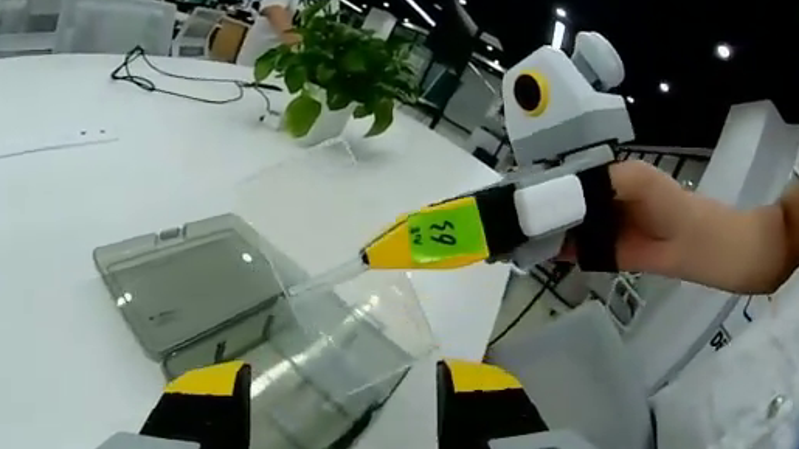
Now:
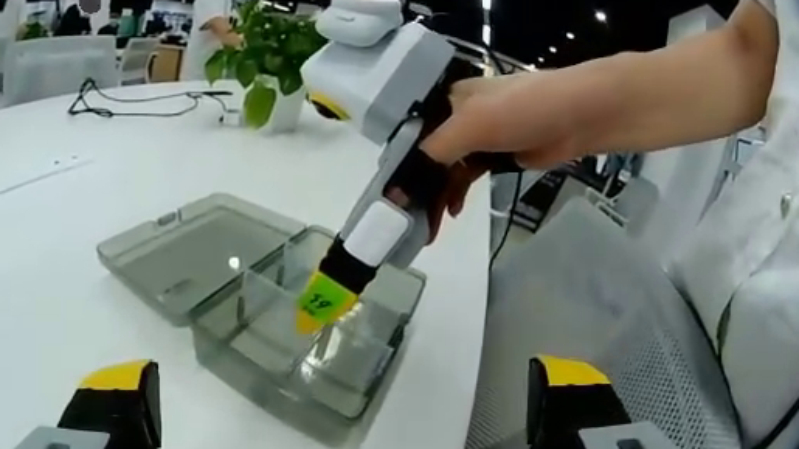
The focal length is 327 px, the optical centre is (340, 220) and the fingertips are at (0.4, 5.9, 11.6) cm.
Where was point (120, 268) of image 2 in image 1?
[112, 277]
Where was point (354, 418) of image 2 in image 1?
out of view
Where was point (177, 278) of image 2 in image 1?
[165, 306]
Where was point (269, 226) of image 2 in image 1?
[270, 265]
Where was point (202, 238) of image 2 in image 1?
[203, 262]
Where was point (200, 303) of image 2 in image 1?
[183, 342]
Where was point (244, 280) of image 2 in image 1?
[230, 324]
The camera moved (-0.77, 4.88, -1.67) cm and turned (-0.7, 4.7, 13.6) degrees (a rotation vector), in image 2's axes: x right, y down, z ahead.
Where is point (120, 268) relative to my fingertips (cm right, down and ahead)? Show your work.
In image 1: (112, 277)
Lens distortion: too large to triangulate
Depth by eye ≈ 20.1 cm
Right of the camera ≈ -16.4 cm
Down from the camera ≈ 3.5 cm
From the fingertips = (right, down, depth) − fingertips = (-16.4, 3.5, 20.1) − (0.4, 5.9, 11.6) = (-16.8, -2.4, 8.5) cm
Would closing now pinch that exact spot? no
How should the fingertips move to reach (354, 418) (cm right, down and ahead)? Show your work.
In image 1: out of view, so can't triangulate
Depth by eye ≈ 14.0 cm
Right of the camera ≈ 0.7 cm
Down from the camera ≈ 9.8 cm
From the fingertips = (right, down, depth) − fingertips = (0.7, 9.8, 14.0) − (0.4, 5.9, 11.6) = (0.3, 3.9, 2.4) cm
Would closing now pinch that exact spot? no
